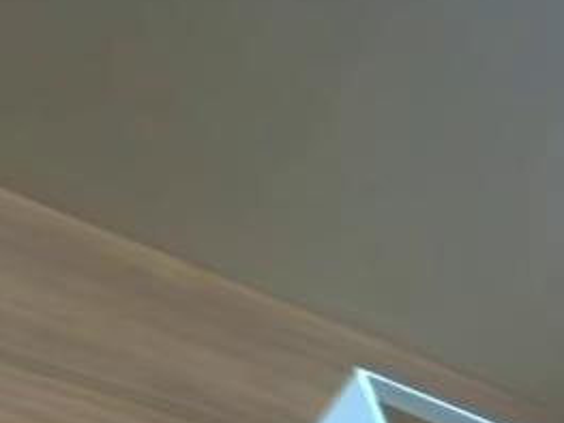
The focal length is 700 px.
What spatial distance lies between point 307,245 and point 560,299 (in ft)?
0.834

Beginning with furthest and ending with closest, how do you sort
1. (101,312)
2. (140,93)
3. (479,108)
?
(479,108) > (140,93) > (101,312)

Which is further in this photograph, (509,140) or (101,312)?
(509,140)

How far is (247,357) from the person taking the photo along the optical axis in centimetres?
54.1

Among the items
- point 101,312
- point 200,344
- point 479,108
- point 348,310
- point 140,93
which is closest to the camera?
point 101,312

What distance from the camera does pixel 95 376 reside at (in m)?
0.418

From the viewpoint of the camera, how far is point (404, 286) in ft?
2.274

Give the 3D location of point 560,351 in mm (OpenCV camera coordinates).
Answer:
(272, 141, 754)

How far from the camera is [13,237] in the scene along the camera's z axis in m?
0.519

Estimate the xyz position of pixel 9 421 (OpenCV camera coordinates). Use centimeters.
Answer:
(-14.3, 11.1, 34.2)

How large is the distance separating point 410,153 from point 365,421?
1.102 feet

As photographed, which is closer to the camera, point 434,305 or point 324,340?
point 324,340

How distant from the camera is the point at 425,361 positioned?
720 mm

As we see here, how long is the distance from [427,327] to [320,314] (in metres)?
0.109

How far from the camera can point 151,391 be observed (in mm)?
436

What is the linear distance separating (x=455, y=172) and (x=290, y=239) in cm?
15.1

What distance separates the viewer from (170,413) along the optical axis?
42.6 cm

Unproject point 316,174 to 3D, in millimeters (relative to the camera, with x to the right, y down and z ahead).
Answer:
(27, -31, 629)

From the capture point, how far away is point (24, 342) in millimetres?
408

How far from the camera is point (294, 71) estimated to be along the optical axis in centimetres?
58.7

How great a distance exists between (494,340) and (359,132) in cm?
27.0

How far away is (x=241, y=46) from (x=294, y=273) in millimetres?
218

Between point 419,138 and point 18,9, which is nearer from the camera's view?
point 18,9
